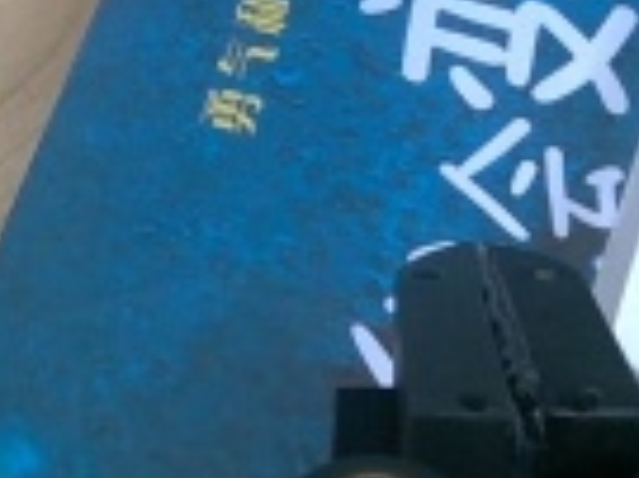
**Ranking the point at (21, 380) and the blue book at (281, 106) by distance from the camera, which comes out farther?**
The blue book at (281, 106) is more distant.

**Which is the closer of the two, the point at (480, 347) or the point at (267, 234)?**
It's the point at (480, 347).

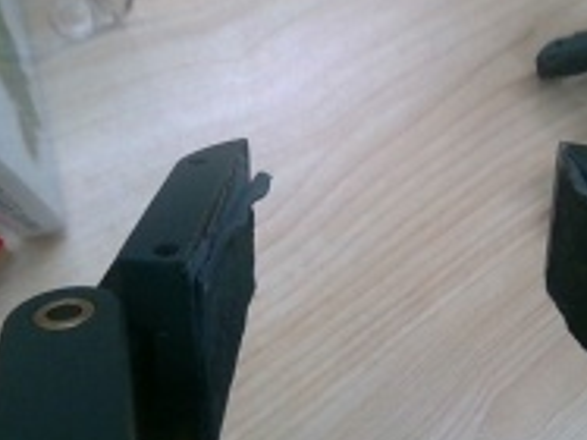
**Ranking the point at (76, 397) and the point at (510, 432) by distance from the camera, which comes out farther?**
The point at (510, 432) is more distant.

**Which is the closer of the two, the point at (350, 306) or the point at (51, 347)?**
It's the point at (51, 347).

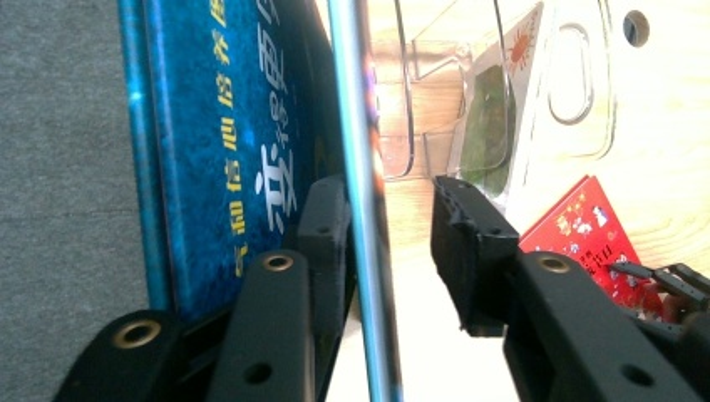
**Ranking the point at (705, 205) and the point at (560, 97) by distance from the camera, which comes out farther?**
The point at (705, 205) is more distant.

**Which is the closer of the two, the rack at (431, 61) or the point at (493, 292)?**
It's the point at (493, 292).

